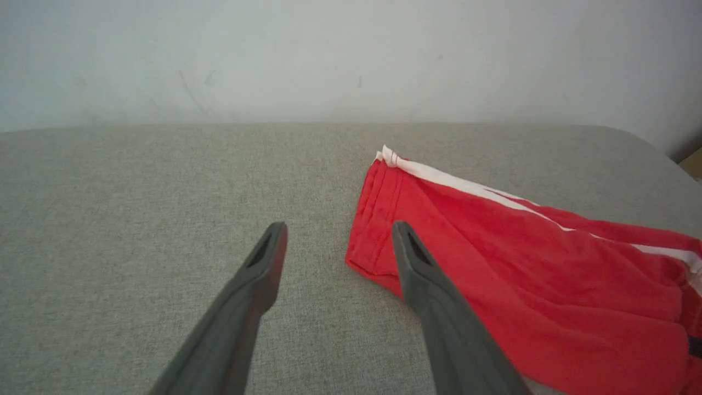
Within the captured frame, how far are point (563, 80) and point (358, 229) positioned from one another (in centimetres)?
55.0

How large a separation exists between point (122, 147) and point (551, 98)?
2.334 feet

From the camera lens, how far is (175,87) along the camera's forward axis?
1.287ft

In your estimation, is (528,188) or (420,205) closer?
(420,205)

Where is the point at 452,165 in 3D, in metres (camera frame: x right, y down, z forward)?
(0.120, -0.030, 0.316)

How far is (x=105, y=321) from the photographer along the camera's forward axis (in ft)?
0.534

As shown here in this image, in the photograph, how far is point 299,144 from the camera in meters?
0.313

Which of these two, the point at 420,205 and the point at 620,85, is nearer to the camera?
the point at 420,205

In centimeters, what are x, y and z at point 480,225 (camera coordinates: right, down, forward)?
(11.5, 3.0, 23.9)

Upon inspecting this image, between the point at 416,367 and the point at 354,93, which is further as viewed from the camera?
the point at 354,93

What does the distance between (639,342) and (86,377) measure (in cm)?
34.8

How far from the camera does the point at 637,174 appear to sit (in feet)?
1.277

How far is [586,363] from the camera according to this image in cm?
16.5

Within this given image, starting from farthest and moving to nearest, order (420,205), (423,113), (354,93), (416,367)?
(423,113), (354,93), (420,205), (416,367)

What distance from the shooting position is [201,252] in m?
0.201

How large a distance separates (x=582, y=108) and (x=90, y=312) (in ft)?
2.720

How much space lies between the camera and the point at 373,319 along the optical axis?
0.184 meters

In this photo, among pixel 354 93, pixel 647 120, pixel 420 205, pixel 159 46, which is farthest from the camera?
pixel 647 120

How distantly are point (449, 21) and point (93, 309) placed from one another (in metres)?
0.498

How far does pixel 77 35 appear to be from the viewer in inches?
12.39

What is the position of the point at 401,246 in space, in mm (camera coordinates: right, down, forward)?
(17, 18, 89)

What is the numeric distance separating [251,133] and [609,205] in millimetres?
436

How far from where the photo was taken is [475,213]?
0.242 metres
